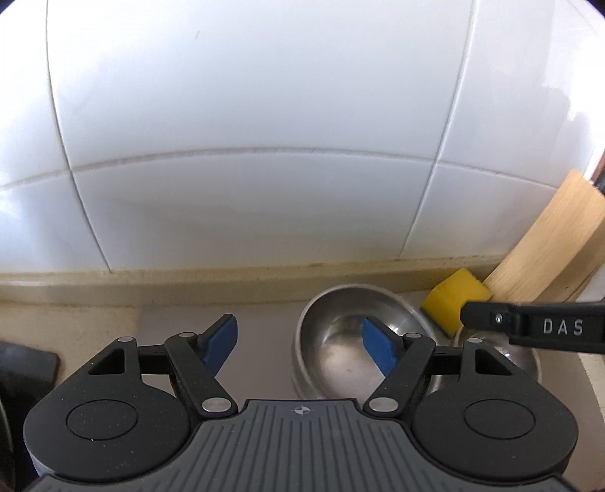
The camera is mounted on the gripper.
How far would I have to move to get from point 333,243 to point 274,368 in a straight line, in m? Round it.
Straight line: 0.14m.

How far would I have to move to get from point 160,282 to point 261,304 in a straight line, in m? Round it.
Straight line: 0.12m.

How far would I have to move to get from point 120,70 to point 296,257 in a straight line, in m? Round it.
Straight line: 0.24m.

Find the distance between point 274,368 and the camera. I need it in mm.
Close to 257mm.

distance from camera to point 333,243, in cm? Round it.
I'd say 29cm.

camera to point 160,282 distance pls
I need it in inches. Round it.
The depth is 11in.

